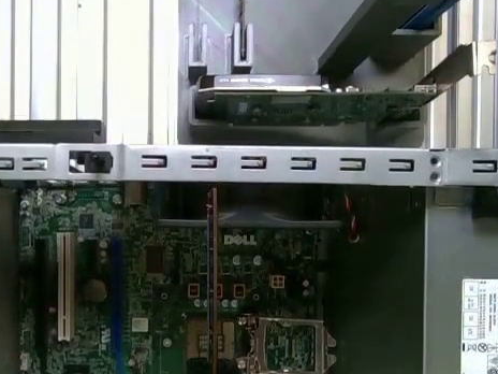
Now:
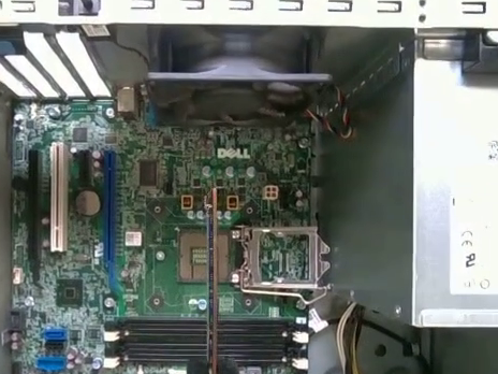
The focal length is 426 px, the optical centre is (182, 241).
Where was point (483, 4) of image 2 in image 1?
[494, 163]
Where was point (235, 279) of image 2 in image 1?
[242, 366]
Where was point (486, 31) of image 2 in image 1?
[497, 188]
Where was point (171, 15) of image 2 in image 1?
[182, 173]
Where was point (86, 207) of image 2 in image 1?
[93, 295]
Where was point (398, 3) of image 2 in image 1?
[410, 162]
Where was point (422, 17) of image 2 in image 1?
[433, 176]
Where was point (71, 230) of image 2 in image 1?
[78, 316]
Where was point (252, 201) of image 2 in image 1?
[259, 288]
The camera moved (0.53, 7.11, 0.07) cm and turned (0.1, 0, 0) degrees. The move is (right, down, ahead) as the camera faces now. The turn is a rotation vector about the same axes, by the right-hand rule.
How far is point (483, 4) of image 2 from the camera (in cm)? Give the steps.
Match in image 1: (494, 163)
Lens distortion: small
With the camera's turn undone = (494, 163) rotated by (-0.1, 0, 0) degrees = (494, 164)
Disparity in y = 164 - 4 = 160 px
Pixels from centre = 164 - 241 = -77 px
Depth = (focal length * move down - pixels from centre * move ahead) / disparity = (426 * 7.11 - (-77) * 0.07) / 160 = (3028.86 - (-5.39)) / 160 = 3034.25 / 160 = 19.0 cm
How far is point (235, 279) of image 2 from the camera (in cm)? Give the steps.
Match in image 1: (242, 366)
Lens distortion: small
With the camera's turn undone = (242, 366) rotated by (-0.1, 0, 0) degrees = (242, 367)
Disparity in y = 367 - 279 = 88 px
Pixels from centre = 367 - 241 = 126 px
Depth = (focal length * move down - pixels from centre * move ahead) / disparity = (426 * 7.11 - 126 * 0.07) / 88 = (3028.86 - 8.82) / 88 = 3020.04 / 88 = 34.3 cm
